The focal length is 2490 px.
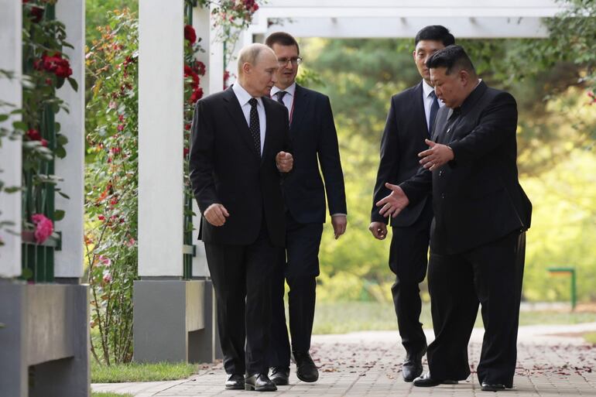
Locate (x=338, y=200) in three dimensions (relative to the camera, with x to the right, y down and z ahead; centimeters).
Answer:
(24, 1, 1495)

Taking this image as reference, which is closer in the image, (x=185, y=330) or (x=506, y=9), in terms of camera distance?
(x=185, y=330)

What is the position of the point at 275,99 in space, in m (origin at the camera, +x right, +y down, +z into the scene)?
(-0.14, -0.61, 15.26)

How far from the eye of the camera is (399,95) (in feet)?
50.0

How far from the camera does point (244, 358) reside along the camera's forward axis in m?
13.5

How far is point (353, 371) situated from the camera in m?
16.8

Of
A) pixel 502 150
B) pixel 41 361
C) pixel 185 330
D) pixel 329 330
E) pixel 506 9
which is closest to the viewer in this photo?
pixel 41 361

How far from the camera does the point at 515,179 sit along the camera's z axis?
1305 cm

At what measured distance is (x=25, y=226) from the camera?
9.84 m

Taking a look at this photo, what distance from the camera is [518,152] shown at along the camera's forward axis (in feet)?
172

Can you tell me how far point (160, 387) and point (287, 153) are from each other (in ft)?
5.33

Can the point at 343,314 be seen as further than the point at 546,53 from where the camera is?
Yes

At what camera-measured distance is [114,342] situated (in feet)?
57.2

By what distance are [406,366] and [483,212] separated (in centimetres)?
212

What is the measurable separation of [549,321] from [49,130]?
35.3 meters

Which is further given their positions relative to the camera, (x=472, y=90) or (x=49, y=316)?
(x=472, y=90)

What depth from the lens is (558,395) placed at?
41.1 ft

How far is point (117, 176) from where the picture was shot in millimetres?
18062

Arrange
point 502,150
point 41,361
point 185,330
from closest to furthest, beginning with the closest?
point 41,361, point 502,150, point 185,330

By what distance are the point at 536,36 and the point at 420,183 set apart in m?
15.0

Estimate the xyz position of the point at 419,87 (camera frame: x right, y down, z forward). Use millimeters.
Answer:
(743, -675, 15156)

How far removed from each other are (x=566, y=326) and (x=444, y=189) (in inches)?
1074

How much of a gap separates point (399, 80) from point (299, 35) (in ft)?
76.3
